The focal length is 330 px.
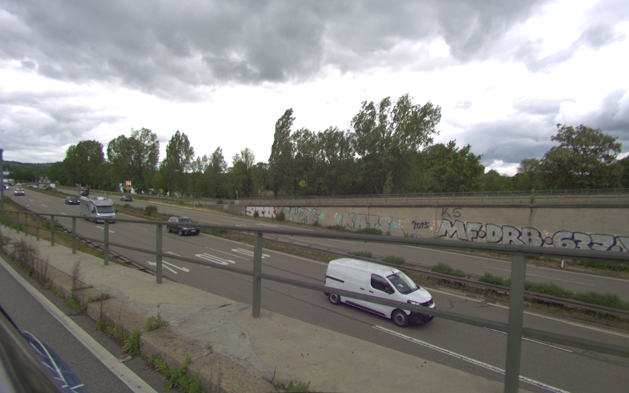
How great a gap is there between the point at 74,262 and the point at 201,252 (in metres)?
18.2

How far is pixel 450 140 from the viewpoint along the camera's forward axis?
1692 inches

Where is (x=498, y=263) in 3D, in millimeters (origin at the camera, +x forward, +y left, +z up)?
(25909, -14958, -5224)

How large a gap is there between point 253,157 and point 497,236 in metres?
58.3

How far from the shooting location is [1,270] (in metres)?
7.13

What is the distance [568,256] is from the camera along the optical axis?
2644 cm

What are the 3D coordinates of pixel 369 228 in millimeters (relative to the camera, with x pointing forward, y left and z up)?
(38461, -6973, -3825)

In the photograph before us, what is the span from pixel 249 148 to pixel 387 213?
4840 cm

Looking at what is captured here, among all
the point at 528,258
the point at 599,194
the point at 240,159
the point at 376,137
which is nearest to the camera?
the point at 528,258

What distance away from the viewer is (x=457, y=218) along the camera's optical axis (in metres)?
32.0

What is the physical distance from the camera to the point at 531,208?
2806cm

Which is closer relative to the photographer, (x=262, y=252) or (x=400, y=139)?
(x=262, y=252)

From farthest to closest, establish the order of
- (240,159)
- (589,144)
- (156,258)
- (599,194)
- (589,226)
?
(240,159) → (589,144) → (599,194) → (589,226) → (156,258)

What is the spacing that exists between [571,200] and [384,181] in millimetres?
27280

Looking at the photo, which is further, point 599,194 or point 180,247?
point 599,194

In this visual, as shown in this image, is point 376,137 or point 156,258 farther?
point 376,137

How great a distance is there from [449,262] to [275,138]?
4099cm

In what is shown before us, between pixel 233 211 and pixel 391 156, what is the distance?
92.8ft

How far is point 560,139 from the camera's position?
35.0 meters

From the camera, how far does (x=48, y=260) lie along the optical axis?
7.39 meters

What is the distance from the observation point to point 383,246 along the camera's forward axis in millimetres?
31618

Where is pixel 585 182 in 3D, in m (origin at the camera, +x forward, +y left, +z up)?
(32.25, -27.26, 1.25)

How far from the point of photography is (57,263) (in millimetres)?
7007
